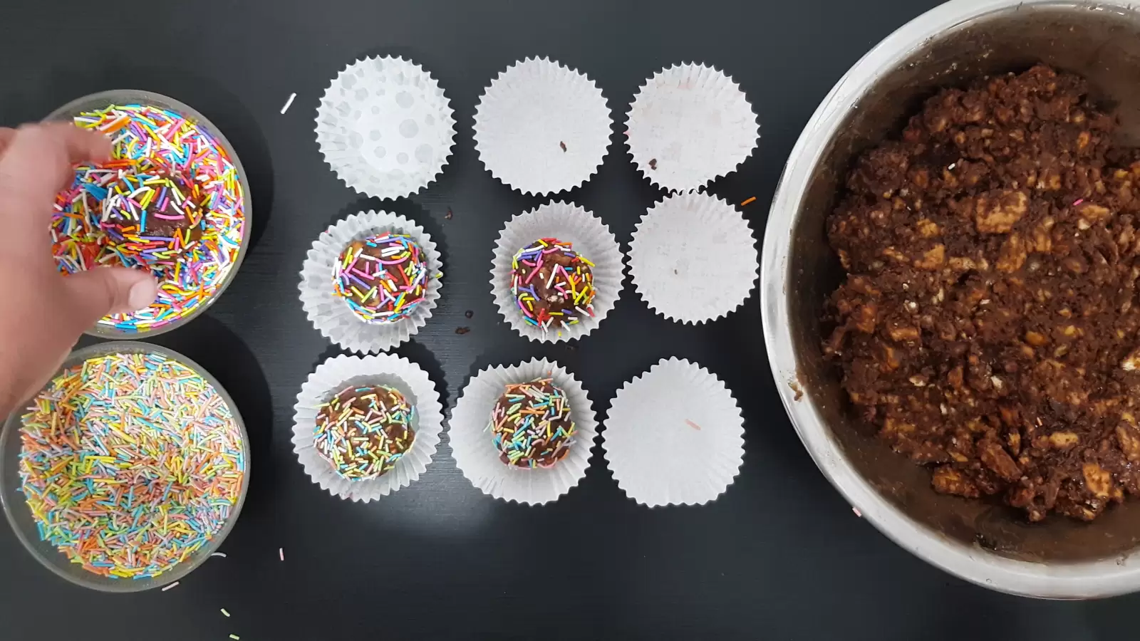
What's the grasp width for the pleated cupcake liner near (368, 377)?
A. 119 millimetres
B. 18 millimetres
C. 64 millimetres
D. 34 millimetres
C. 64 millimetres
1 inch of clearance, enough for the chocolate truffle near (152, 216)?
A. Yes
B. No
B. No
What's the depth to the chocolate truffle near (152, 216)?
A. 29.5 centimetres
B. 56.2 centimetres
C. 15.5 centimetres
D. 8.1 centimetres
A. 29.5 centimetres
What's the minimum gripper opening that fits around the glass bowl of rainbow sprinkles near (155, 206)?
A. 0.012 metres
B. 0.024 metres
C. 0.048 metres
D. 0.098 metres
D. 0.098 metres
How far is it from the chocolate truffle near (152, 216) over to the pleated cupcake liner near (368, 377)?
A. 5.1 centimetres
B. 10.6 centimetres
B. 10.6 centimetres
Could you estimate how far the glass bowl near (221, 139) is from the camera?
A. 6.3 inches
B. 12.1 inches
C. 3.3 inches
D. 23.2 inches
B. 12.1 inches
